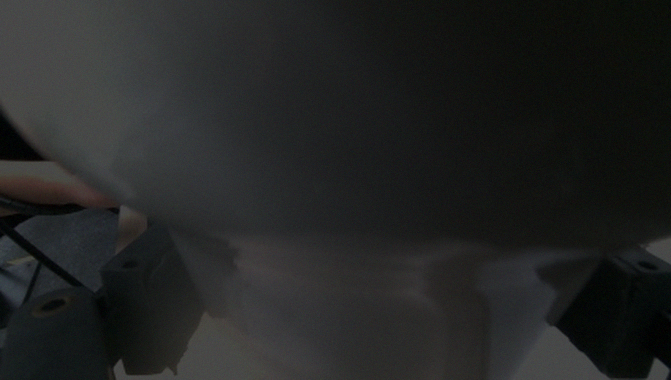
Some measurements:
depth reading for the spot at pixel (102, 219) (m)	1.5
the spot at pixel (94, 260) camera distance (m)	1.3
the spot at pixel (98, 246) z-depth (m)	1.4
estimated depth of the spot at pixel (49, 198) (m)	0.3
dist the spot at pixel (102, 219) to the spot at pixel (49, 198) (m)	1.4
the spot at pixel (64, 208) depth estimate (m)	0.4
